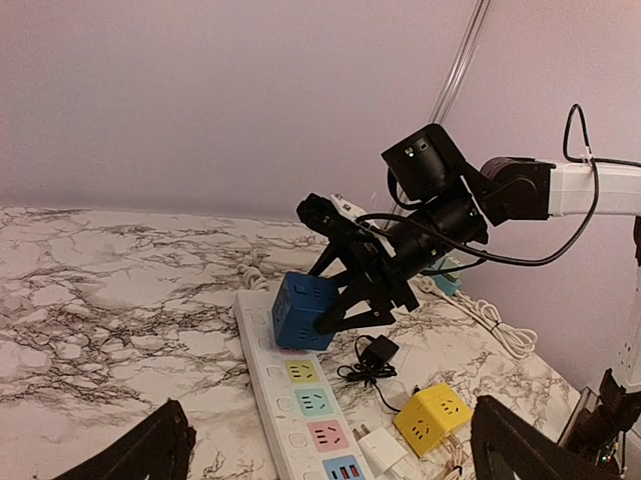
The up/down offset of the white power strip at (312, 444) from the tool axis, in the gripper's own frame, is 190 mm down.
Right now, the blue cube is 249 mm from the gripper tips.
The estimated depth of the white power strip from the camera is 272 mm.
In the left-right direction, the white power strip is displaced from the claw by 14 mm to the left.
